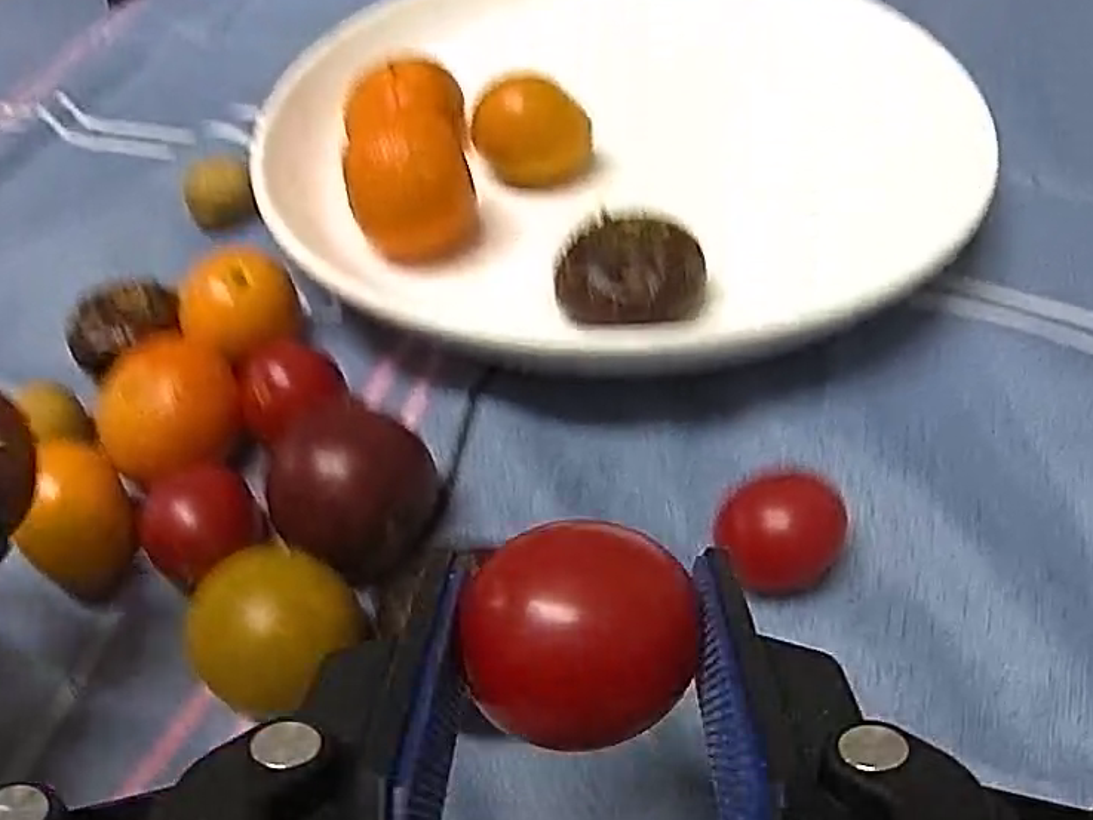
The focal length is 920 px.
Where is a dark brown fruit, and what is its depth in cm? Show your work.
Location: (631, 267)
Edges: (555, 269), (705, 269)
Size in pixels = 705 - 555 = 150 px
Physical size ~ 4.1 cm
Distance = focal length * physical size / size in pixels = 920 * 4.1 / 150 = 25.1 cm
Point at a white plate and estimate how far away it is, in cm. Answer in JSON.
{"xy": [770, 107], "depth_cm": 34.2}
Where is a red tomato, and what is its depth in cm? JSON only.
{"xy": [580, 629], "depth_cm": 9.9}
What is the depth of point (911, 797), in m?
0.067
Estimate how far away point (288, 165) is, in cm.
29.9
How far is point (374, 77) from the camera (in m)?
0.312
